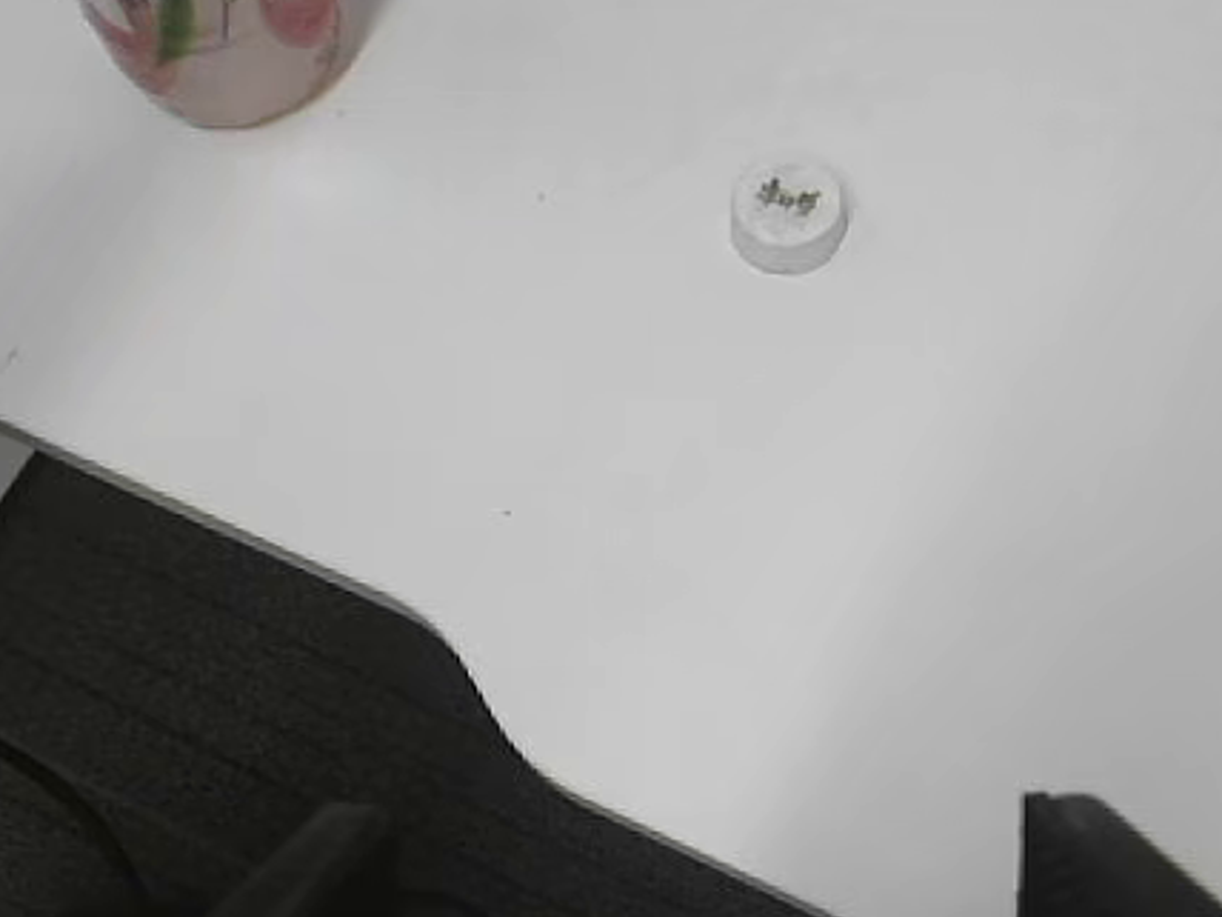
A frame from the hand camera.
Prompt: If the white cap near 789,215 were pushed toward the right edge of the photo, would it get horizontally farther from the bottle near 232,52?
Response: Yes

Prompt: Would a robot be mistaken if it reported that the white cap near 789,215 appears right of the bottle near 232,52 in the camera image?
Response: No

Prompt: If a printer prints this photo starting from its top edge, which of the white cap near 789,215 or the bottle near 232,52 gets printed first?
Response: The bottle

